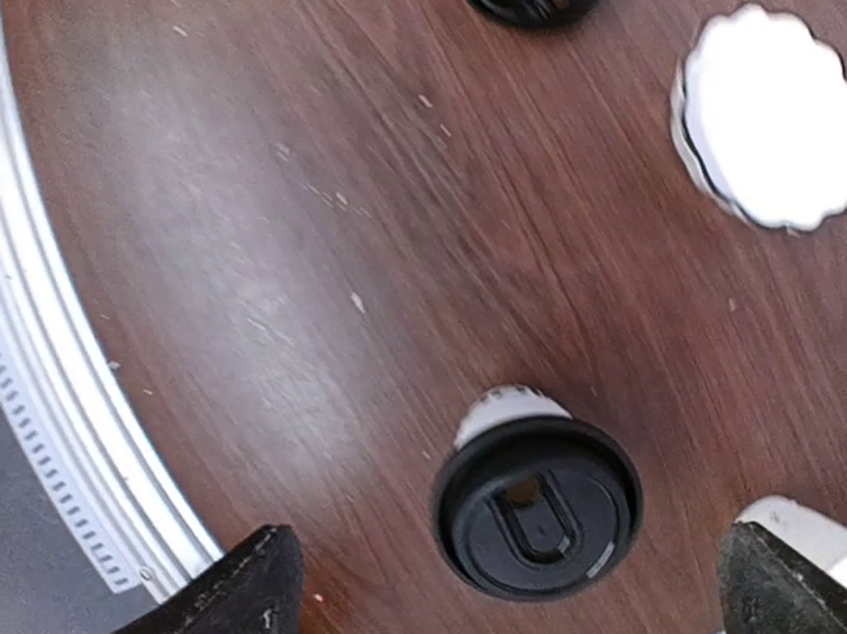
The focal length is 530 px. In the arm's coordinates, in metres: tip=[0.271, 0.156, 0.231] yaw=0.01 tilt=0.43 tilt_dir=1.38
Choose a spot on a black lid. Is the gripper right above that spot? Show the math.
Black lid: at (536, 511)
Where the gripper would land: (482, 421)
Gap right in the image: about 0.020 m
Gap up in the image: about -0.034 m
Image right, in the arm's axes = (cos(yaw), sin(yaw)) = (cos(0.01), sin(0.01)) = (1.000, 0.010)
Image up, in the arm's axes = (-sin(yaw), cos(yaw)) = (-0.010, 1.000)
Move = gap right * image right + gap up * image up = 0.020 * (1.000, 0.010) + (-0.034) * (-0.010, 1.000) = (0.020, -0.034) m
Goal = tip + move = (0.271, 0.156) + (0.020, -0.034) = (0.291, 0.122) m
Distance to move = sqrt(0.020^2 + (-0.034)^2) = 0.039 m
Lined up (within 0.02 m)? 0.039 >= 0.02, so no
